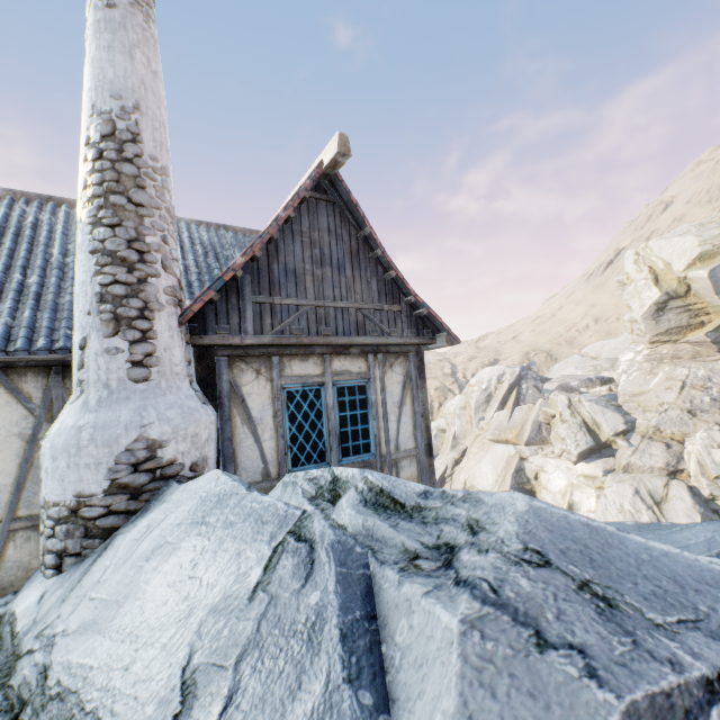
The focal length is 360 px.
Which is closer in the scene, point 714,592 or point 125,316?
point 714,592

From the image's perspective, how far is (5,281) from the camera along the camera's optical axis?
4738 millimetres

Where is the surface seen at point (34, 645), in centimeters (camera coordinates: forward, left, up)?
(276, 250, -219)

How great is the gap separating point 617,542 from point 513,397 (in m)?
31.8

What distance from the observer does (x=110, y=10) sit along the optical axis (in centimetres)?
432

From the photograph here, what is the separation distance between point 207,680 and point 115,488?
2327 millimetres

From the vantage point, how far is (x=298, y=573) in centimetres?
210

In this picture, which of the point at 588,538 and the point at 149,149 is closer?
the point at 588,538

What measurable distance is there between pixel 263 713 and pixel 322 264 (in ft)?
17.2

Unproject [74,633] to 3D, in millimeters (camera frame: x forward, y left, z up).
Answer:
(2518, 1994, -1916)

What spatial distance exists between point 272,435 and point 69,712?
3.35 meters

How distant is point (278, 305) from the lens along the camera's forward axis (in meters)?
5.35

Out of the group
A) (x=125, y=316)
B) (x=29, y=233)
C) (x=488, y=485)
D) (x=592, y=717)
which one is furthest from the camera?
(x=488, y=485)

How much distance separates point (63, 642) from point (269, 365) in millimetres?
3495

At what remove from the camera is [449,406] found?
124ft

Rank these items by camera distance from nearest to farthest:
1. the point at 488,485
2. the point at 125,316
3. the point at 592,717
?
the point at 592,717 → the point at 125,316 → the point at 488,485

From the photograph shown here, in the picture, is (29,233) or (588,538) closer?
(588,538)

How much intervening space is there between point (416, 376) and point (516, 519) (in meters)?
4.74

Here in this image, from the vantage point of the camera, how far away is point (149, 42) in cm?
457

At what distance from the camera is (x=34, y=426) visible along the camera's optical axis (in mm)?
4340

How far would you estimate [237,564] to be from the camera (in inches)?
89.5

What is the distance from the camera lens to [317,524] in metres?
2.30

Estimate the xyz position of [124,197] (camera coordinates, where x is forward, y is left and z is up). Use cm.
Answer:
(407, 266, 184)
